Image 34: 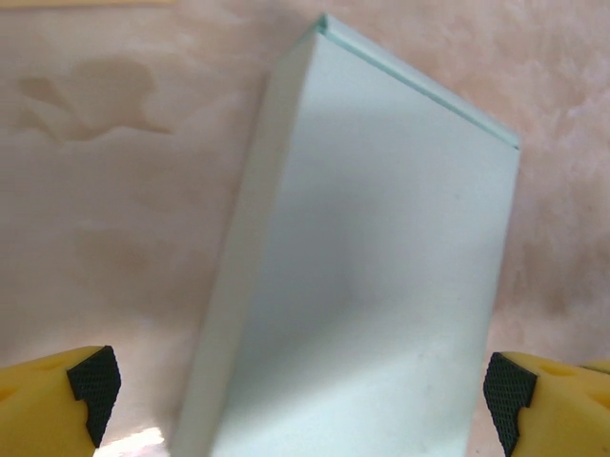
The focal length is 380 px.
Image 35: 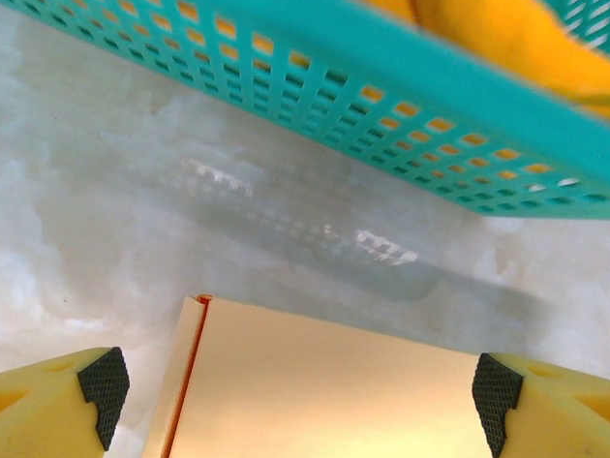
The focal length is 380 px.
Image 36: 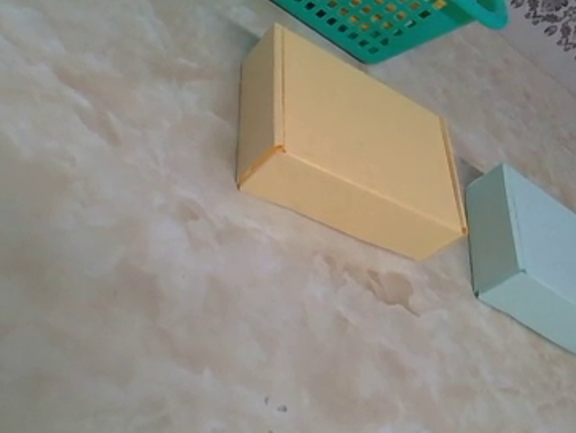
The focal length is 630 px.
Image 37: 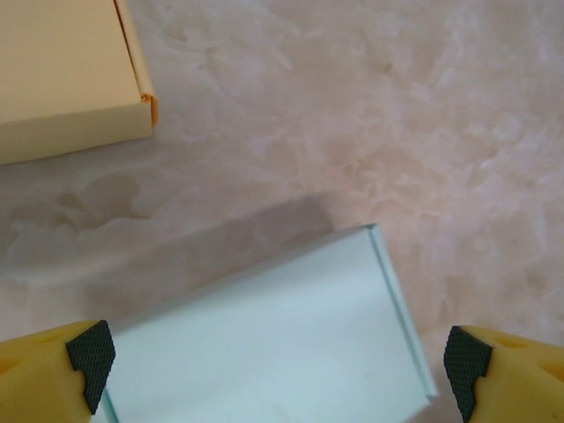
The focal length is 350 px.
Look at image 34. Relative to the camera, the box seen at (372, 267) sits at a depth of 0.120 m.
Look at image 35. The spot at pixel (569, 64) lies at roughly 0.116 m from the camera.
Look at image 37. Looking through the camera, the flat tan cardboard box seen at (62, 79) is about 0.144 m away.
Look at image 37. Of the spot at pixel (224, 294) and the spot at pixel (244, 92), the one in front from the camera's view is the spot at pixel (224, 294).
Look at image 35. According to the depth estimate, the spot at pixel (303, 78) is 0.110 m from the camera.
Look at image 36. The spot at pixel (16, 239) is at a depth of 0.263 m.
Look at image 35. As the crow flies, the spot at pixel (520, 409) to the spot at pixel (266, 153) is 0.134 m.
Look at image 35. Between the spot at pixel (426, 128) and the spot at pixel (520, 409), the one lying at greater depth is the spot at pixel (426, 128).
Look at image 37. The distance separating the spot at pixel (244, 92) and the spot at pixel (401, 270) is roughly 0.159 m.
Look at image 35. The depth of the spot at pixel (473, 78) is 0.072 m.
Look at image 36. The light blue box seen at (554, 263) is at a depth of 0.463 m.
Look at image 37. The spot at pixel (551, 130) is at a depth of 0.322 m.
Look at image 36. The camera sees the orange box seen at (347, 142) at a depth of 0.374 m.
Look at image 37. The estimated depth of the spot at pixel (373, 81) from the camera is 0.256 m.
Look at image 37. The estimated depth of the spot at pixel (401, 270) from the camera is 0.242 m.
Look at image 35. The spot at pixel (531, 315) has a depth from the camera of 0.184 m.
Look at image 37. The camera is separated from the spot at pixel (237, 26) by 0.223 m.
